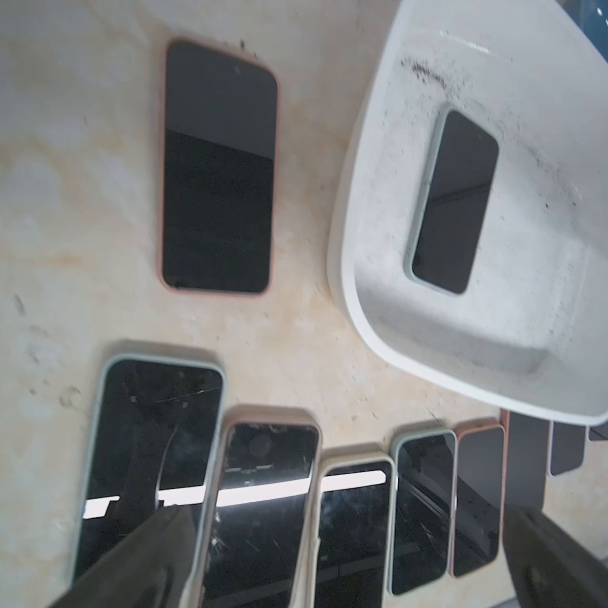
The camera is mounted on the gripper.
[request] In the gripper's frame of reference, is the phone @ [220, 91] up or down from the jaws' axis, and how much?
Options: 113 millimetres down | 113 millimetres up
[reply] 113 millimetres up
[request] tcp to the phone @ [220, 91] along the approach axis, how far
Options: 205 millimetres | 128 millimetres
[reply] 205 millimetres
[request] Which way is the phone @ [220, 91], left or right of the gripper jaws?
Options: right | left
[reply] left
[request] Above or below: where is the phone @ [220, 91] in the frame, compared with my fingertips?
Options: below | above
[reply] above
